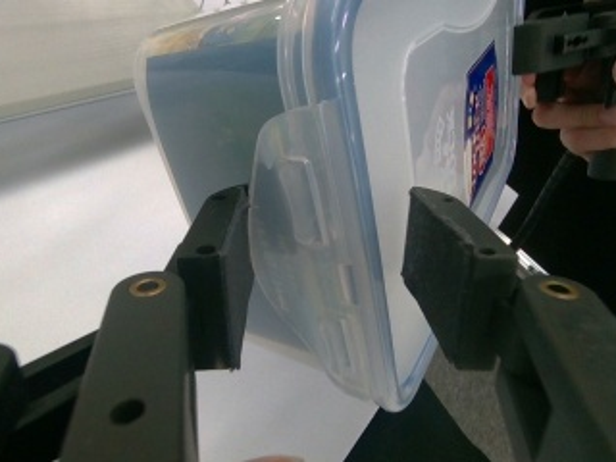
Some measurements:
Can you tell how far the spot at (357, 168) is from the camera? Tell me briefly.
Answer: From the viewpoint of this photo, the spot at (357, 168) is 98 millimetres away.
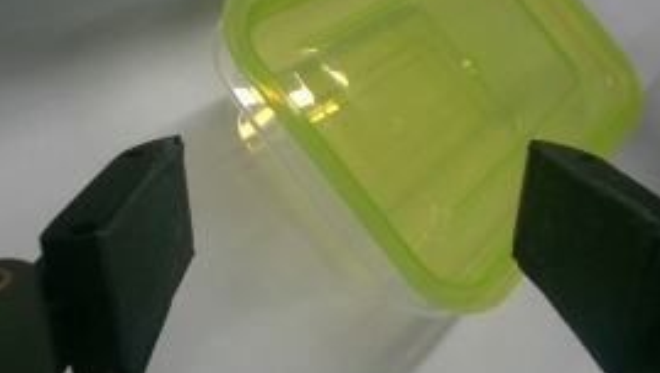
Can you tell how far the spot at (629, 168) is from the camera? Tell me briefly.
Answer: From the viewpoint of this photo, the spot at (629, 168) is 278 millimetres away.
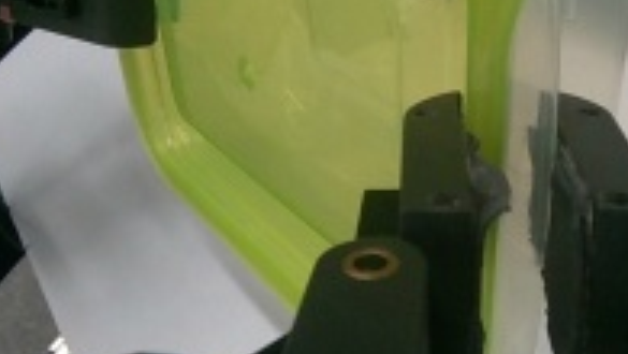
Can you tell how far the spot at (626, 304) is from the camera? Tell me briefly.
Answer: From the viewpoint of this photo, the spot at (626, 304) is 73 millimetres away.
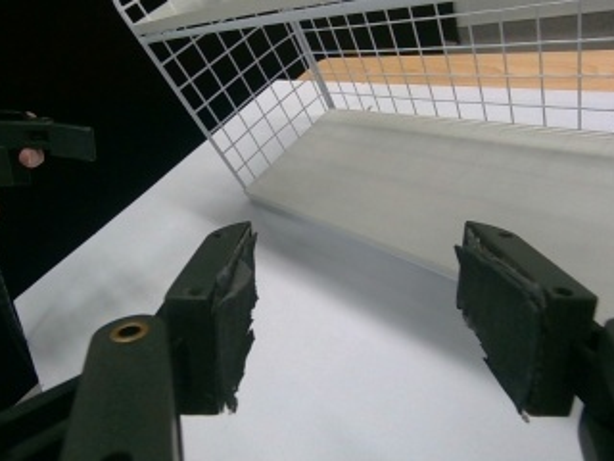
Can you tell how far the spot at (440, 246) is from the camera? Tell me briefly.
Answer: From the viewpoint of this photo, the spot at (440, 246) is 290 millimetres away.
